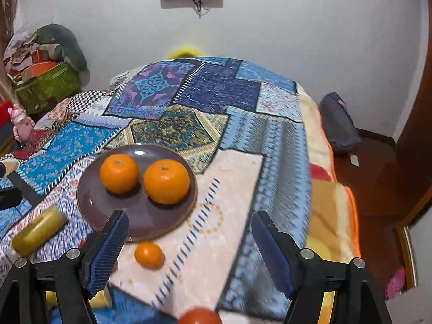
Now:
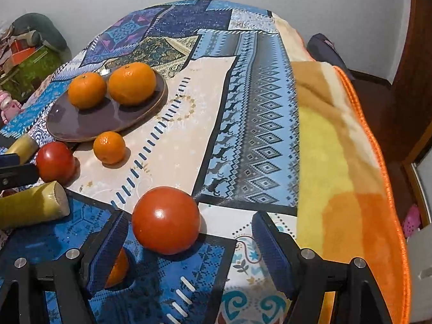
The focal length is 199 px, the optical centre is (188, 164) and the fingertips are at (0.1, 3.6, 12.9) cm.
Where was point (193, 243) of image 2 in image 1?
out of view
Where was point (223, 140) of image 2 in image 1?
[244, 264]
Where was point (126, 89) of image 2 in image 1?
[161, 193]
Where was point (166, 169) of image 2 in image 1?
[196, 282]
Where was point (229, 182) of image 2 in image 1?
[244, 299]
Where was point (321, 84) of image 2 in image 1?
[332, 214]
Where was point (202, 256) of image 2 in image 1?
out of view
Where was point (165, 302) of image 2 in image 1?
out of view
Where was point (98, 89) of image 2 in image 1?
[132, 179]
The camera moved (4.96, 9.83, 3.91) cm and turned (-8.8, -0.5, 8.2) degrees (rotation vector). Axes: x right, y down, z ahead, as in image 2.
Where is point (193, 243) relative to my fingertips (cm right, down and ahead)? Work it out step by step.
In image 1: out of view, so can't triangulate
Estimated depth ≈ 12.4 cm
Right of the camera ≈ 0.3 cm
Down from the camera ≈ 5.2 cm
From the fingertips = (right, down, depth) − fingertips = (0.3, 5.2, 12.4) − (0.1, 3.6, 12.9) = (0.2, 1.6, -0.5) cm
Between the fingers? maybe
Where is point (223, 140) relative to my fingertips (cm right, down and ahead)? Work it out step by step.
In image 1: (244, 264)
Lens distortion: too large to triangulate
Estimated depth ≈ 18.6 cm
Right of the camera = (x − centre x) × depth ÷ focal length = (223 − 188) × 18.6 ÷ 199 = 3.3 cm
Down from the camera = (y − centre y) × depth ÷ focal length = (140 − 164) × 18.6 ÷ 199 = -2.2 cm
From the fingertips = (right, down, depth) − fingertips = (3.3, -2.2, 18.6) − (0.1, 3.6, 12.9) = (3.2, -5.8, 5.7) cm
Between the fingers? no
